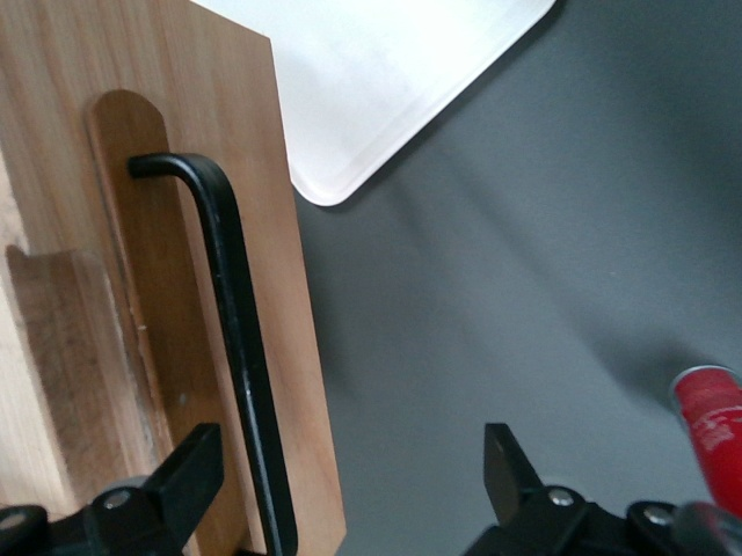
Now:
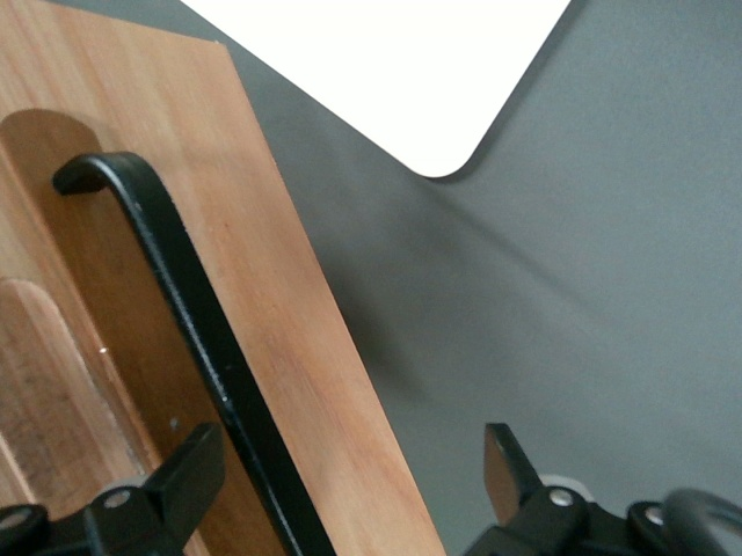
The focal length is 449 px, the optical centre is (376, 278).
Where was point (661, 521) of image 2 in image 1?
on the gripper
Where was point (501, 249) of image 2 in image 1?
[356, 278]
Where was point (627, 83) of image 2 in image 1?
[474, 182]
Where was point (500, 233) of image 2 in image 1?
[358, 265]
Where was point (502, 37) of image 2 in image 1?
[395, 111]
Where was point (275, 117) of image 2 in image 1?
hidden
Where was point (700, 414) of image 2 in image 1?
[467, 440]
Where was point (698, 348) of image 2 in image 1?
[476, 392]
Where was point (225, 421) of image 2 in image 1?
moved
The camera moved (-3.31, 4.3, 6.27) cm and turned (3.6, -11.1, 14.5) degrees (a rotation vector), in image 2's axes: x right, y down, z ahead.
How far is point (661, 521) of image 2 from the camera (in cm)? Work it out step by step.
Same point in image 1: it moves with the camera, so can't triangulate
Estimated depth ≈ 8.6 cm
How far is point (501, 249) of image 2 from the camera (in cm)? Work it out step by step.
Same point in image 1: (356, 278)
Lens distortion: small
Corrected for the turn = (356, 278) rotated by (-3.6, 11.1, -14.5) degrees = (447, 300)
Parallax in x = 447 − 501 = -54 px
Pixels from centre = 447 − 376 = 71 px
Depth = (focal length × move right − pixels from centre × move ahead) ÷ parallax = (449 × (-3.31) − 71 × 6.27) ÷ (-54) = (-1486.19 − 445.17) ÷ (-54) = -1931.36 ÷ (-54) = 35.8 cm
